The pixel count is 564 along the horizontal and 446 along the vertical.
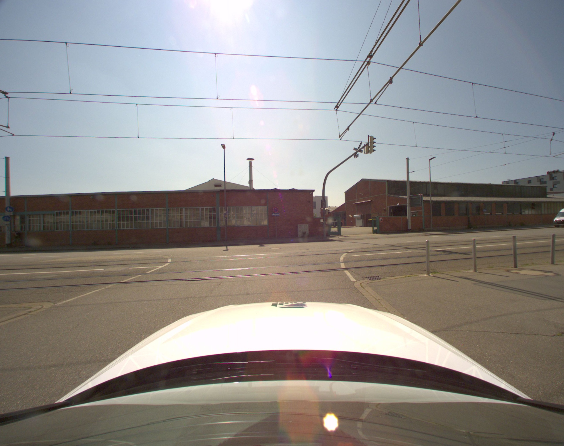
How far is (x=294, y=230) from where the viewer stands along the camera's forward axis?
899 inches

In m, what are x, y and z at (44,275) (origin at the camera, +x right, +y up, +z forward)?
(-8.34, -1.84, 7.29)

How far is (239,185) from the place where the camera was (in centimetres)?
3740

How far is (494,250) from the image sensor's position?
31.2 ft

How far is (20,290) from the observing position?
5571 mm

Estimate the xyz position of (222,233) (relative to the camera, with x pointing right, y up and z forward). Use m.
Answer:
(-6.46, -1.22, 21.49)

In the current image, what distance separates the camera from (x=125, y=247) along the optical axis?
19487mm

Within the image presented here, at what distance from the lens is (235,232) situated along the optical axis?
2170cm

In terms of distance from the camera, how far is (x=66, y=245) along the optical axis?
850 inches

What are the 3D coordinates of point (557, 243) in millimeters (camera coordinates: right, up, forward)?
(14420, -1126, 11222)

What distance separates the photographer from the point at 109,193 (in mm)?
21026

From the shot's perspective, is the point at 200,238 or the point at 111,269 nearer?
the point at 111,269

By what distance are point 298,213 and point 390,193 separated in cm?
1871

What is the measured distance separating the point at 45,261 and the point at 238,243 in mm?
11369

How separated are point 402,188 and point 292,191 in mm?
21160

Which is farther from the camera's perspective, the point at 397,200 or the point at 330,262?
the point at 397,200

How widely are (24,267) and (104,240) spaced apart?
43.9 feet

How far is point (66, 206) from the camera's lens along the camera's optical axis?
2161 cm

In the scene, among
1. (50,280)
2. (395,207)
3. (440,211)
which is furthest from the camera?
(395,207)

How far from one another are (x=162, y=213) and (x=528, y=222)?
5143 centimetres

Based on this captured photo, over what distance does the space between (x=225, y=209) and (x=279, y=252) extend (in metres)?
11.8

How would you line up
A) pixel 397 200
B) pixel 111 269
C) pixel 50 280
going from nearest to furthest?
pixel 50 280 → pixel 111 269 → pixel 397 200
